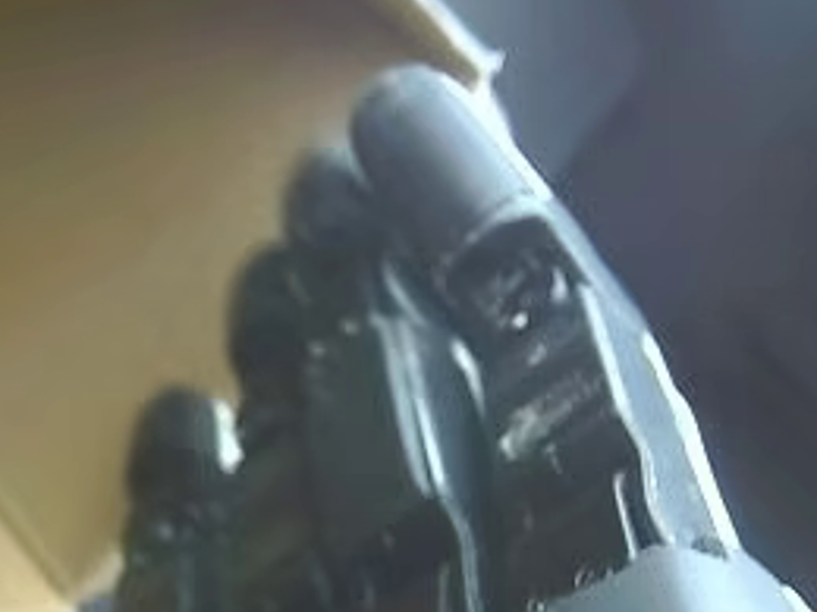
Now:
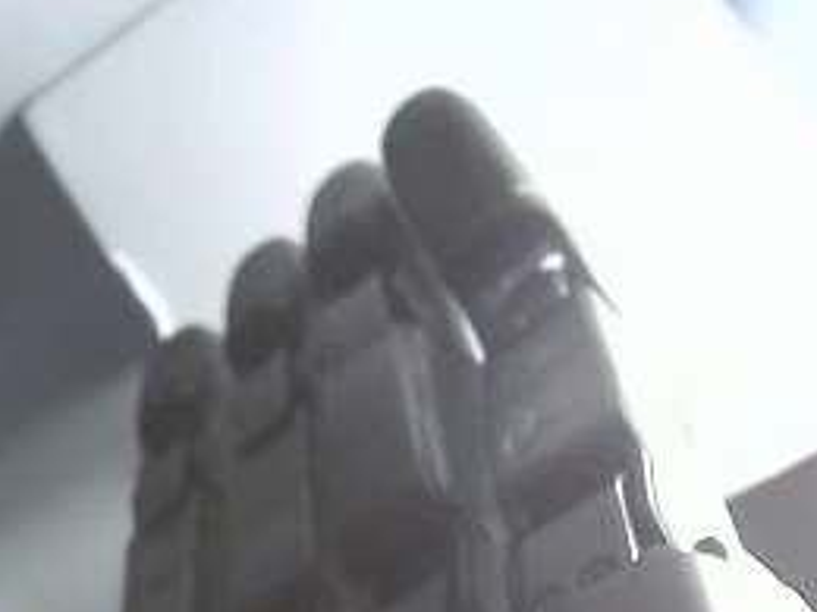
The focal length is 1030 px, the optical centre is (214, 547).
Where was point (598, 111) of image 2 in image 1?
out of view
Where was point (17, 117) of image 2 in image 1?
out of view
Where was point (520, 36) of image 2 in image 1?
out of view
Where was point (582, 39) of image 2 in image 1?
out of view
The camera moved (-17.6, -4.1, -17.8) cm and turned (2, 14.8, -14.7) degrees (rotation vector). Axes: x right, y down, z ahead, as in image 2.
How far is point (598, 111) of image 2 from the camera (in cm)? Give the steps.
In image 1: out of view, so can't triangulate
Depth by eye ≈ 22.5 cm
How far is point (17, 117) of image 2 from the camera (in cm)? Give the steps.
In image 1: out of view, so can't triangulate
Depth by eye ≈ 26.8 cm
